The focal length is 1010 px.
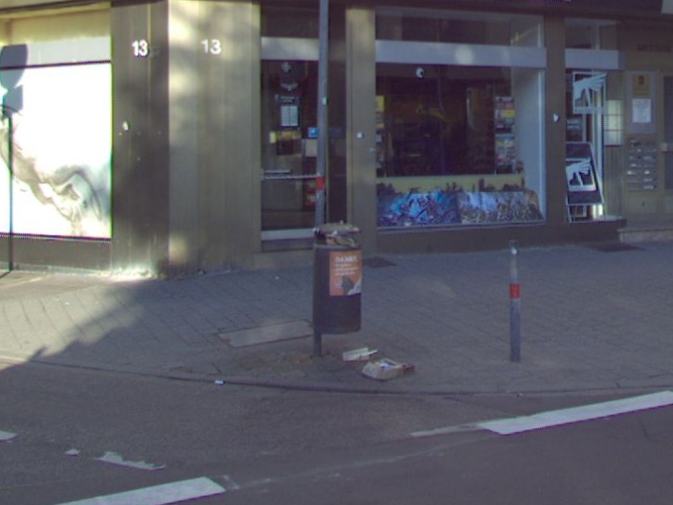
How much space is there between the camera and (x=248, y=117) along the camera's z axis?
11155 millimetres

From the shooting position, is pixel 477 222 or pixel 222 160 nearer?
pixel 222 160

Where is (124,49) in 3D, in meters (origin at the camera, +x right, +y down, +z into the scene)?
(-2.27, -2.14, 11.05)

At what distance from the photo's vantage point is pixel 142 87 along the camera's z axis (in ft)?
36.1

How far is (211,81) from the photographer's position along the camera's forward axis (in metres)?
10.9

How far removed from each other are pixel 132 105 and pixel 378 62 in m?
2.80

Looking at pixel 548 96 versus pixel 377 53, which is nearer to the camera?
pixel 377 53

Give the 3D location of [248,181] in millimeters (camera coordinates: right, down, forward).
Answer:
(-935, -775, 11239)

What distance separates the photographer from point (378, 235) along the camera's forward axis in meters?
12.0

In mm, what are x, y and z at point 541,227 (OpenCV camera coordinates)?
(2649, -295, 12817)

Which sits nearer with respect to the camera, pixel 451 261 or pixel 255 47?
pixel 255 47

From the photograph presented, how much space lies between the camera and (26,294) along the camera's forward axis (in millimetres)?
11073

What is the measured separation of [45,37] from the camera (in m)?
13.0

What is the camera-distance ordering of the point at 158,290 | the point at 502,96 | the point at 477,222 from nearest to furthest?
the point at 158,290
the point at 477,222
the point at 502,96

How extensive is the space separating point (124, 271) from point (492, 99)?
723cm

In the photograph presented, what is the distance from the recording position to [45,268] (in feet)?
39.6

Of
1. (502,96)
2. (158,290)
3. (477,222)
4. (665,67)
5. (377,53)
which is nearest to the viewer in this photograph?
(158,290)

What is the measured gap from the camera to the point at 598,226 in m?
13.1

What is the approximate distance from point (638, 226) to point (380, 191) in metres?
4.25

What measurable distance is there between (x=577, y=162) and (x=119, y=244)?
19.7 feet

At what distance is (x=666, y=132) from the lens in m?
14.6

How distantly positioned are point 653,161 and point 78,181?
805 cm

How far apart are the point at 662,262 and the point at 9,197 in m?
7.82
